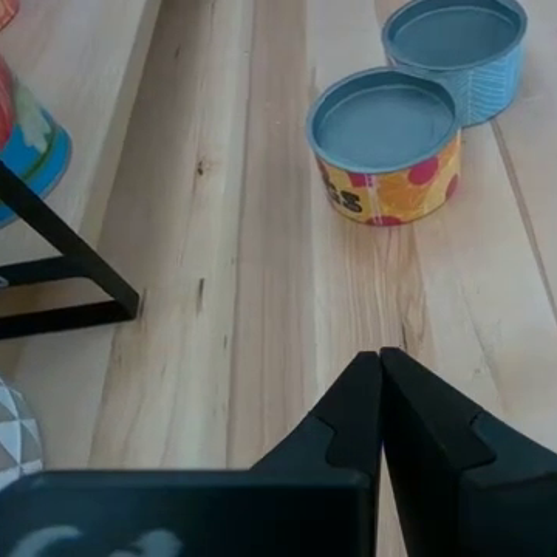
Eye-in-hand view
If the camera pans steadily, which direction, left or right, keeps the yellow-and-orange can at [384, 140] in view the longest?
right

To push the blue can at [454, 39] out of the shot without it ever being centred, should the camera turn left or right?
left

Suppose the image is cut down the middle and the two halves trade places. Would the yellow-and-orange can at [384, 140] then sit in the right-hand half?
no

